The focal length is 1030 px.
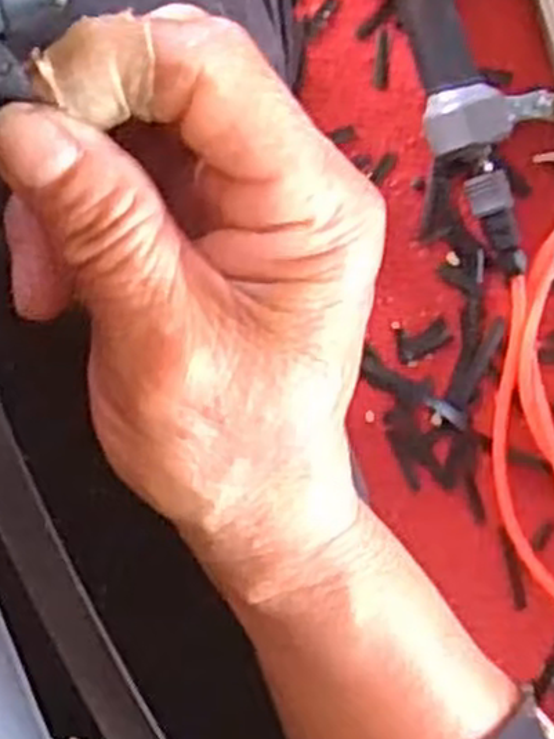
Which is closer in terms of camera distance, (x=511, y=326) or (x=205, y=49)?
(x=205, y=49)

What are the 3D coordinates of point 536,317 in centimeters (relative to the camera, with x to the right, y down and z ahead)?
(18.4, -3.7, 74.8)

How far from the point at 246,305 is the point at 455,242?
23.17 inches

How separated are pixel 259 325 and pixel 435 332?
1.899 feet

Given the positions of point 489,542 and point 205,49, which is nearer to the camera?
point 205,49

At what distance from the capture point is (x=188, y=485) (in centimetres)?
19.3

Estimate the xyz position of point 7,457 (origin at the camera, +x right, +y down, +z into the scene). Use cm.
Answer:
(-4.2, 1.4, 16.1)

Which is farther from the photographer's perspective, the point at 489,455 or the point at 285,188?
the point at 489,455

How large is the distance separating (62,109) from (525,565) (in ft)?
2.084

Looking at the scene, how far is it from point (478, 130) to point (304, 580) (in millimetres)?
554

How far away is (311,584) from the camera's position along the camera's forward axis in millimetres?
212

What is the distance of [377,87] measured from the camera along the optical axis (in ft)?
2.429

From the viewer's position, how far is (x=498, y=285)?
747mm

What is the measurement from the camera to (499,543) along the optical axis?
0.757m

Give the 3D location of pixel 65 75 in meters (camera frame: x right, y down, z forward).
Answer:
(-0.036, -0.051, 0.176)

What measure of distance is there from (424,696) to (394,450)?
53.1 cm

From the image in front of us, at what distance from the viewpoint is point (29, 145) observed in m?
0.178

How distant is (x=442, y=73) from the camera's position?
72.1 centimetres

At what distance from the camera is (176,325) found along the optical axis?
7.11 inches

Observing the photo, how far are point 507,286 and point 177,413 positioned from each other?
592 mm

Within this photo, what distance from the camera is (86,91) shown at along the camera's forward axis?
17.8 cm
